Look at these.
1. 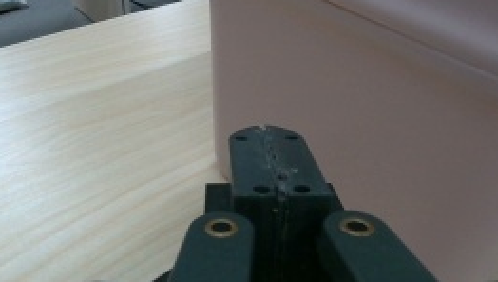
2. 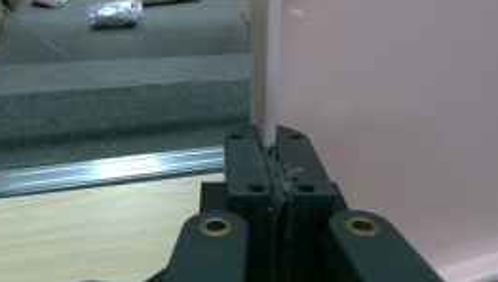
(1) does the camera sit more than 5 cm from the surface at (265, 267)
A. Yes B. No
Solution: A
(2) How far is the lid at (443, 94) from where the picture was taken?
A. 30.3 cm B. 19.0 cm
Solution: B
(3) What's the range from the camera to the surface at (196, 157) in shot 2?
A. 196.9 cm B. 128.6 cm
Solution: B
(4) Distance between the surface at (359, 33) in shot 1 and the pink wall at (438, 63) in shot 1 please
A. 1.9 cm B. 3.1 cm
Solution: B
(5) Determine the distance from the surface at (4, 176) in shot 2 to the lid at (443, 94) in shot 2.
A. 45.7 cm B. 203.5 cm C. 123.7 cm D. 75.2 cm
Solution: C
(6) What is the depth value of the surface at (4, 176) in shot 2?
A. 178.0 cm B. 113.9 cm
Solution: B
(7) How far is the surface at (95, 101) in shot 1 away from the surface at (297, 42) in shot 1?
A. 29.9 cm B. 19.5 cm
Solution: B
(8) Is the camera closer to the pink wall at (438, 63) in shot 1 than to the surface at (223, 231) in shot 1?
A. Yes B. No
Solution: B
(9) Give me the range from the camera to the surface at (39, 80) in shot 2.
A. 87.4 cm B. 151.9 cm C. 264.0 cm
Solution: B
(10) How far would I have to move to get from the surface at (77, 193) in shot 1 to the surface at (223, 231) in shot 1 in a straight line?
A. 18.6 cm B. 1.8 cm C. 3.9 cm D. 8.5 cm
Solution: A
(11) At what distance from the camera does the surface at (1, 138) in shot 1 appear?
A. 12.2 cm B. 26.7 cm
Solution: B
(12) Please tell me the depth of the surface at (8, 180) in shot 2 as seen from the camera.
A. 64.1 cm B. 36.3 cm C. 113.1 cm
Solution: C
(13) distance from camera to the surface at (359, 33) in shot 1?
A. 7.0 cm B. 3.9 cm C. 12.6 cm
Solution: C
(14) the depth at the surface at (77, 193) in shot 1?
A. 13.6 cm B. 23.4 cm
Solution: B
